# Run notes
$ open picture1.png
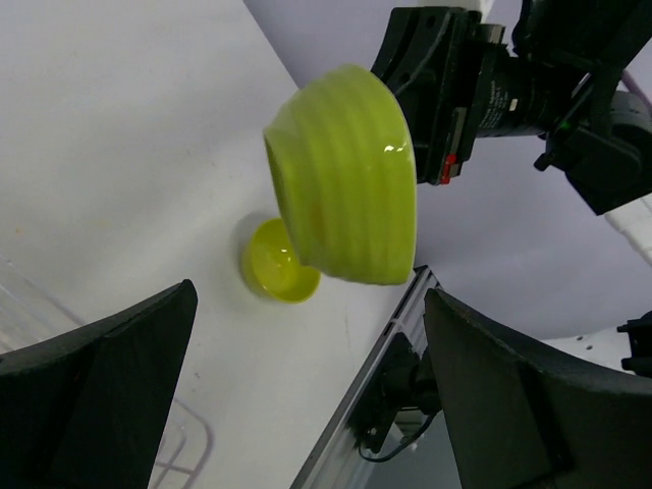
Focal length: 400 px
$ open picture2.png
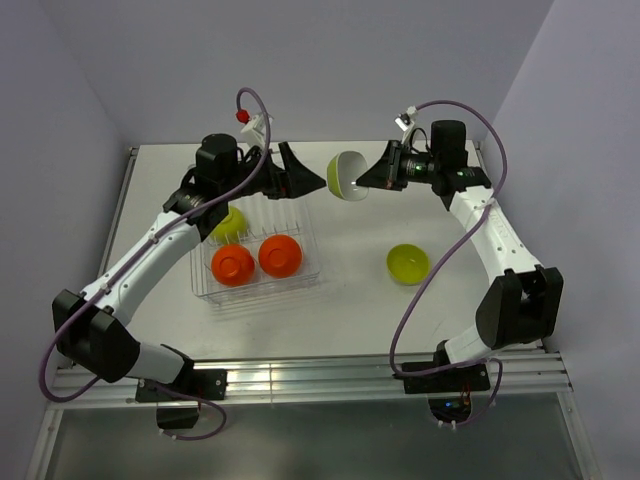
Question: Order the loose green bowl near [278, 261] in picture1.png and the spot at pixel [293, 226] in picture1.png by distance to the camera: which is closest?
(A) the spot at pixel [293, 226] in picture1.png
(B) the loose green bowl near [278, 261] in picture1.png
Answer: (A) the spot at pixel [293, 226] in picture1.png

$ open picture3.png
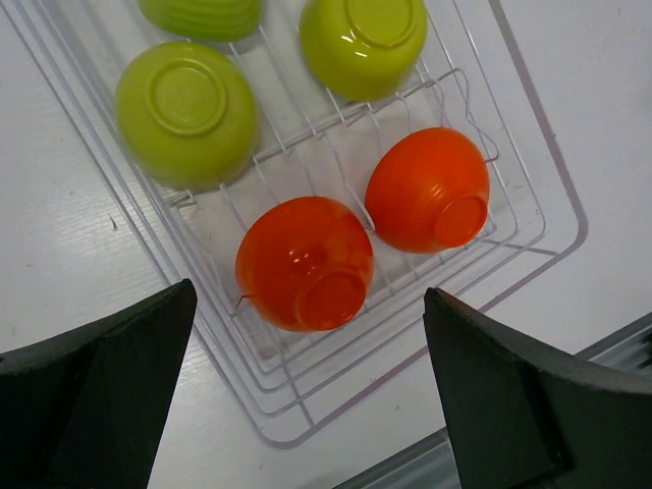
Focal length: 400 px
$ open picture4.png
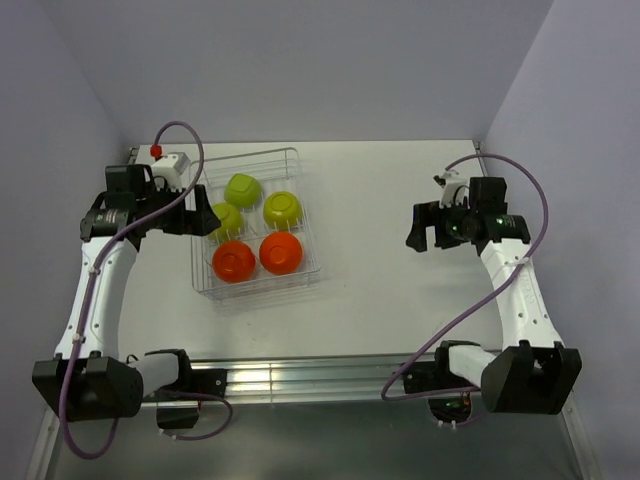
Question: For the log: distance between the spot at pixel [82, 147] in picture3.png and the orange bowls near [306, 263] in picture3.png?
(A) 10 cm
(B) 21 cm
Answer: (B) 21 cm

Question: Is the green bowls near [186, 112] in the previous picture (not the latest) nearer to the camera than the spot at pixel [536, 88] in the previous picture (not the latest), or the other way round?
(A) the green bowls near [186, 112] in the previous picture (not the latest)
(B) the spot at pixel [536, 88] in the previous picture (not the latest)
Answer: (A) the green bowls near [186, 112] in the previous picture (not the latest)

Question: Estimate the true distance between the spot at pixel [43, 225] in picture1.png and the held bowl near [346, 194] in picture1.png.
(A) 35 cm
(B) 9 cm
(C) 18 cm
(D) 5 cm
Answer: (A) 35 cm

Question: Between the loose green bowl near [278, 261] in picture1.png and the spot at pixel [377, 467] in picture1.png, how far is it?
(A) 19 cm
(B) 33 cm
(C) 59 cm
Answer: (B) 33 cm

